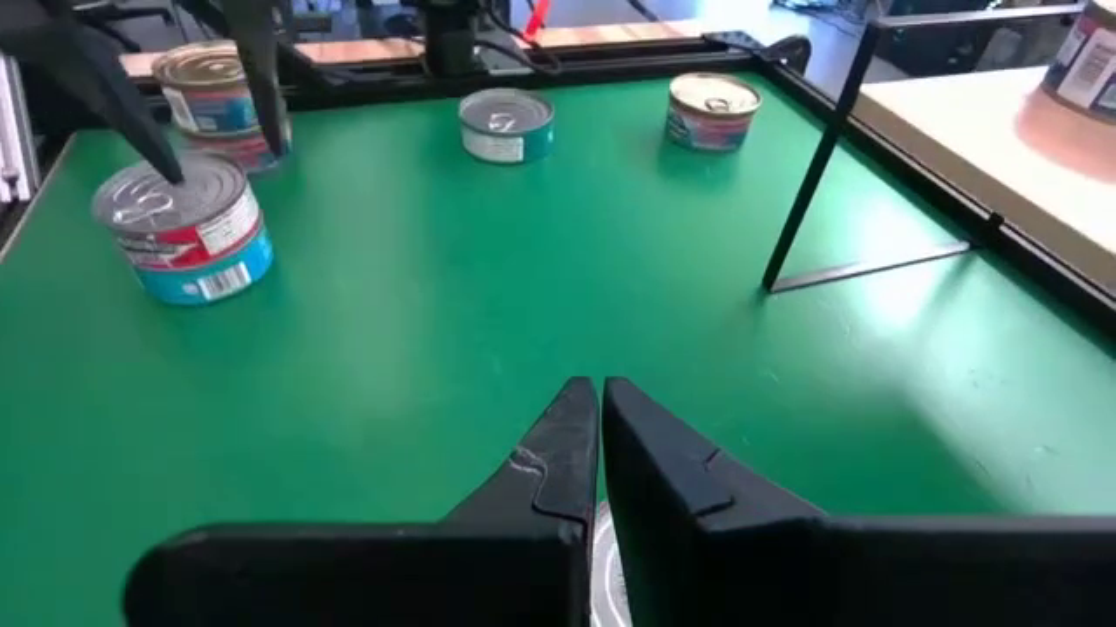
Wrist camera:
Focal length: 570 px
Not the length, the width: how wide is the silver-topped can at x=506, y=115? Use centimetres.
7.9 cm
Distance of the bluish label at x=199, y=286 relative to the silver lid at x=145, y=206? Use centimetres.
5.5 cm
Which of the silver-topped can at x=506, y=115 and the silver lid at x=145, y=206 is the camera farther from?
the silver-topped can
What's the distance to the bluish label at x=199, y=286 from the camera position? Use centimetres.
35.2 cm
